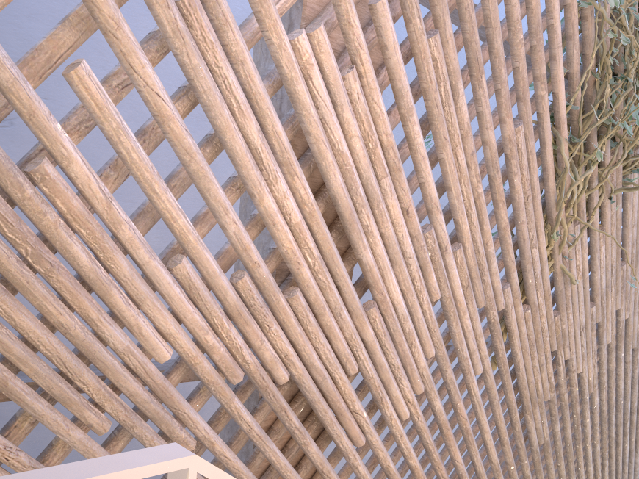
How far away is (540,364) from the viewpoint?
2144mm

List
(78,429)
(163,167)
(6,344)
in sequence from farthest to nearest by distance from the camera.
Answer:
(163,167)
(78,429)
(6,344)

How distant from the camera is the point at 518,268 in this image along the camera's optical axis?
6.52 ft

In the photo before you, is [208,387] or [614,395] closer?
[208,387]

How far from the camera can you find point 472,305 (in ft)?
5.61

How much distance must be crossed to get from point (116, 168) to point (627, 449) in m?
3.32

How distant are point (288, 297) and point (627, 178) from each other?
1528 millimetres

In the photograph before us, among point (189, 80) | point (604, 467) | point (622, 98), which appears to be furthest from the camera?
point (604, 467)

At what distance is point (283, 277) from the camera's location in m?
1.31

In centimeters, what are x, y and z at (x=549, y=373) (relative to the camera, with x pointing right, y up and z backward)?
(84, -46, -222)

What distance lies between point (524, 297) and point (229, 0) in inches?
65.5

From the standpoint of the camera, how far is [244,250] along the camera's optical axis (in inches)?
43.8

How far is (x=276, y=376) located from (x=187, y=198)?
1688 millimetres

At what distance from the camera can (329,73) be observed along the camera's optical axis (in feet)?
3.97

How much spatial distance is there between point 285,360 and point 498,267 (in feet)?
3.01

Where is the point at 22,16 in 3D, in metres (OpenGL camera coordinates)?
(-0.96, 0.67, -2.35)

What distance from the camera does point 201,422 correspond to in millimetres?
1077

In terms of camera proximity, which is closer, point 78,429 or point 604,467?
point 78,429

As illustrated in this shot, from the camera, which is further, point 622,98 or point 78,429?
point 622,98

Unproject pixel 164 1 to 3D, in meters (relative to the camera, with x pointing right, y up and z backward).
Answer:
(-0.21, 0.29, -0.97)

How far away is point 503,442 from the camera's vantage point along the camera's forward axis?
2073 millimetres

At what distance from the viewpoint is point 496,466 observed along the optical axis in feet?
6.78

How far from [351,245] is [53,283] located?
0.64 metres
